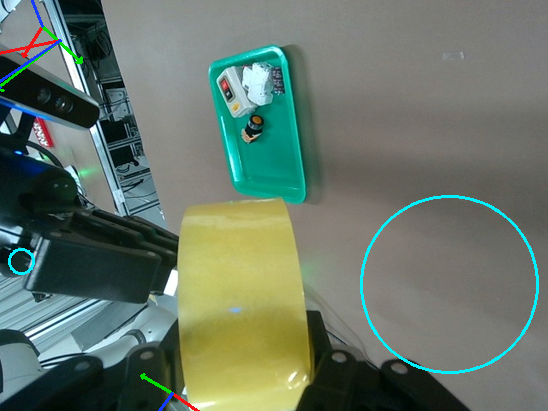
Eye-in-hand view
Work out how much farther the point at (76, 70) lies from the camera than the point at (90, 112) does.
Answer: 1428 millimetres
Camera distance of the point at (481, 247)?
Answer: 528 millimetres
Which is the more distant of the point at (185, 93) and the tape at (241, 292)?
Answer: the point at (185, 93)
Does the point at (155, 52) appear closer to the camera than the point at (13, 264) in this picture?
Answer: no
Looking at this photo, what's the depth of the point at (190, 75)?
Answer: 918 millimetres
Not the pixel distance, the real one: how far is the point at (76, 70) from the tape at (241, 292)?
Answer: 1980 millimetres
